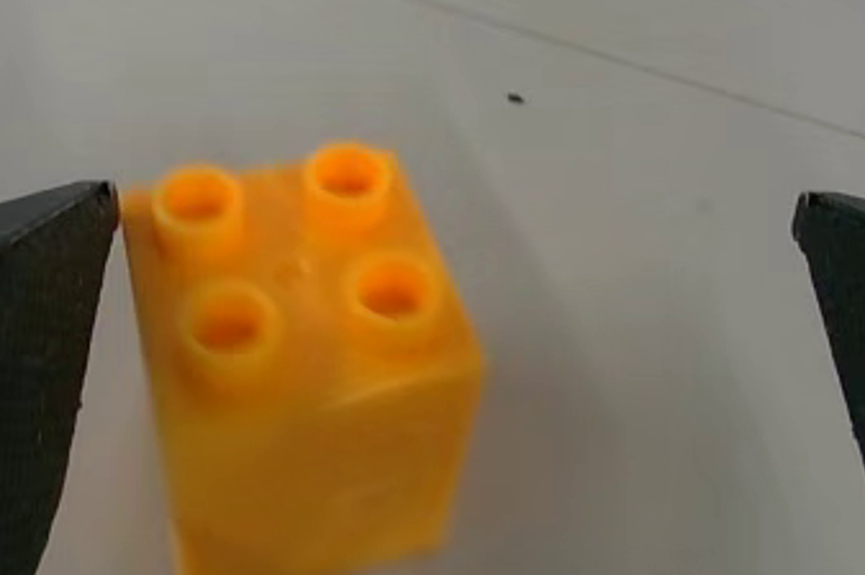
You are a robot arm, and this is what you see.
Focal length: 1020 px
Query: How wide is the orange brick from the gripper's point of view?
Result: My estimate is 1.3 inches.
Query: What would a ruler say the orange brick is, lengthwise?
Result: Best guess, 1.9 inches.
